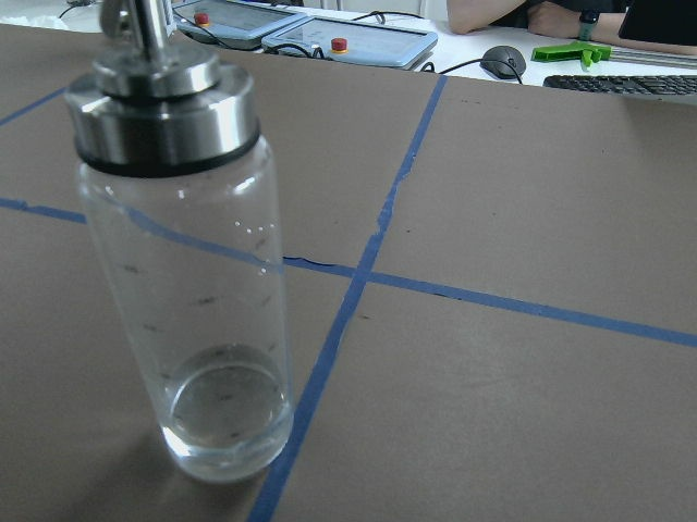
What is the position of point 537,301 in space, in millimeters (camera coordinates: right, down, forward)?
(119, 27, 319)

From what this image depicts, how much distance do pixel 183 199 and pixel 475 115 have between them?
0.459 meters

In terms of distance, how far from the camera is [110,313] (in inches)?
11.74

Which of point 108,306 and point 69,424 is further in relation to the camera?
point 108,306

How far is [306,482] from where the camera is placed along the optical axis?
0.223 m

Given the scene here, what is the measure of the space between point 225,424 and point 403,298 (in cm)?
14.8

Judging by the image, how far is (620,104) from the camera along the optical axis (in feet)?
1.883

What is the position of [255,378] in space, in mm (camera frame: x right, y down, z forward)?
(-37, 47, 197)

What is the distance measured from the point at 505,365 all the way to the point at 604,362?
5.7 cm

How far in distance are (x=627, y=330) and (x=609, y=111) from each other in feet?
1.157

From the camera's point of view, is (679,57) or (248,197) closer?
(248,197)

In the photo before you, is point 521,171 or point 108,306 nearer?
point 108,306

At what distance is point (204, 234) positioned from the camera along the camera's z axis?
15.0 cm

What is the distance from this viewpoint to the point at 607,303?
1.048 feet

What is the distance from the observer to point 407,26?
115.0cm

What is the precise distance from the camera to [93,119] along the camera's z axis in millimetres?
129

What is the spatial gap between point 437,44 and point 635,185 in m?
0.750

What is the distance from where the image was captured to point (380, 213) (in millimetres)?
390

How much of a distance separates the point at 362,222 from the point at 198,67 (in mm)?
252

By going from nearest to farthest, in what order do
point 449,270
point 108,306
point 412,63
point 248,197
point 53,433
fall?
point 248,197
point 53,433
point 108,306
point 449,270
point 412,63

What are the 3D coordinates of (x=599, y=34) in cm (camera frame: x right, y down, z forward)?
(54.0, -48.8, 108.6)

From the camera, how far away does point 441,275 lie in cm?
33.5

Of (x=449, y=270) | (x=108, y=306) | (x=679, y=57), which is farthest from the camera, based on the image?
(x=679, y=57)
